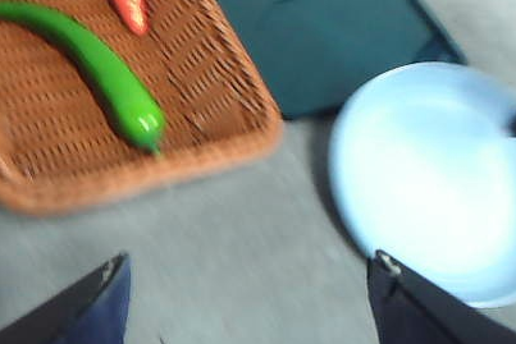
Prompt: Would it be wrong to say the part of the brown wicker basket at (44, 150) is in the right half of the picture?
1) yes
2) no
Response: 1

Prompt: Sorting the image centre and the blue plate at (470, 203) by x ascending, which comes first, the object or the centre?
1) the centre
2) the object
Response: 1

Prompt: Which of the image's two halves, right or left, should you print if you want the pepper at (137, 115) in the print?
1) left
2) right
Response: 1

